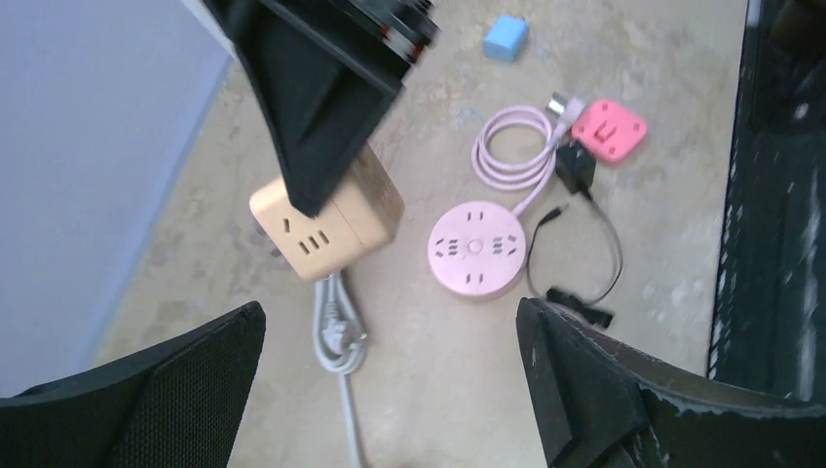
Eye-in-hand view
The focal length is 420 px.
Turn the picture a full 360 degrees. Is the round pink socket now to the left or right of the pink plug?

left

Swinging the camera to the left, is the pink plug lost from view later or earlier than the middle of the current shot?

earlier

